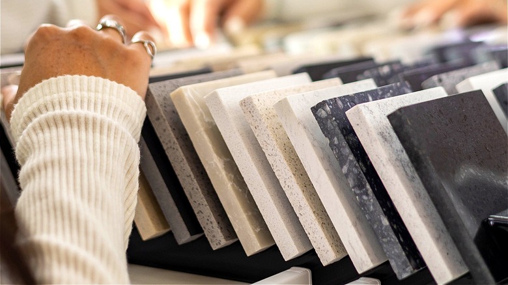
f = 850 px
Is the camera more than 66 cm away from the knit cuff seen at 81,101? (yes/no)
No.
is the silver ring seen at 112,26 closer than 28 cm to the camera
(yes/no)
No.
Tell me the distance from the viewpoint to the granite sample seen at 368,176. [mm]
Estimated at 505 mm.
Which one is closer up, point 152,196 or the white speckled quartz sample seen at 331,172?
The closer one is the white speckled quartz sample seen at 331,172.
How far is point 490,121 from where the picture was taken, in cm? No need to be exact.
Looks like 53 cm.
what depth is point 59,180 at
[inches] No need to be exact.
About 18 in from the camera.
